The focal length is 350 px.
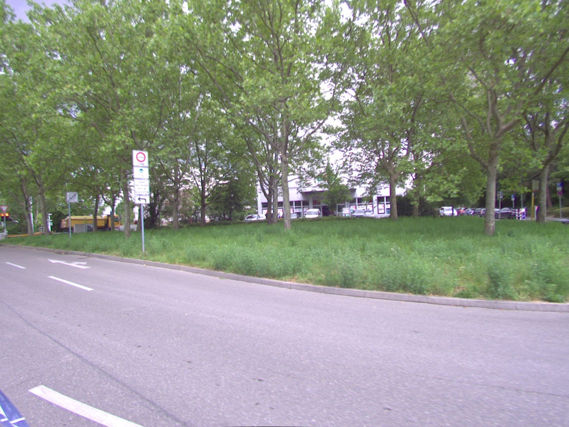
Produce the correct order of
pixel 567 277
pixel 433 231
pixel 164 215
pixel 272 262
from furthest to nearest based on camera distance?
pixel 164 215 → pixel 433 231 → pixel 272 262 → pixel 567 277

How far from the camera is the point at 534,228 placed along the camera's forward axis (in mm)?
17036

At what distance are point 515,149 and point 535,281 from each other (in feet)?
31.7

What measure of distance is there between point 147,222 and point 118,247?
36486 millimetres

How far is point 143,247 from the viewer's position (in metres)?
14.4

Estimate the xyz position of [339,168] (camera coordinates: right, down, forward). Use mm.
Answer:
(5525, -4451, 36471)

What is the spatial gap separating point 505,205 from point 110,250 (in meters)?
67.3

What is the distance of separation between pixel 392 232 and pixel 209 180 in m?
27.1

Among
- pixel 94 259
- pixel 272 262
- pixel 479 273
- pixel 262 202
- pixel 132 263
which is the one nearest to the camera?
pixel 479 273

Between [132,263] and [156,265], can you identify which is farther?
[132,263]

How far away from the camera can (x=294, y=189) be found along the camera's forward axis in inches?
2396

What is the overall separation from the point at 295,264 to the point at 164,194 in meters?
22.3

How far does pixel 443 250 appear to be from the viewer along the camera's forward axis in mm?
9838

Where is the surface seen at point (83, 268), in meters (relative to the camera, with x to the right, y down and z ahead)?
(-6.52, 1.72, 11.21)

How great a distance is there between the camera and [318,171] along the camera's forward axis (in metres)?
36.9

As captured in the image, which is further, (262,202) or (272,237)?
(262,202)

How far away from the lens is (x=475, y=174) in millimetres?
36309

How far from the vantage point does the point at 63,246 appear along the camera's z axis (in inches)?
711

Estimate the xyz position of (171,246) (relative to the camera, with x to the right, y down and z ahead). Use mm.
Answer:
(-4057, 1144, 12546)

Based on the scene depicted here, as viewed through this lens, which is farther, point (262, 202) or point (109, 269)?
point (262, 202)

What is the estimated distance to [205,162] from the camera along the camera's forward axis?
43.4 m

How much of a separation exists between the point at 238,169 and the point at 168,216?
1240 centimetres

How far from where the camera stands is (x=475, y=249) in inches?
396
